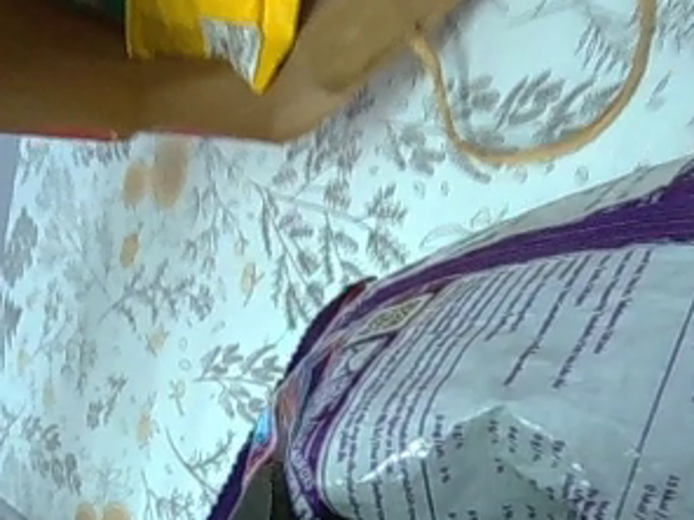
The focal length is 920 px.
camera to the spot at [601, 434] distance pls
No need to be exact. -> ~10 centimetres.
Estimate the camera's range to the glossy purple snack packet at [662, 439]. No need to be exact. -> ~10 centimetres.
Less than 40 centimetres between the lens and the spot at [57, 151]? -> No.
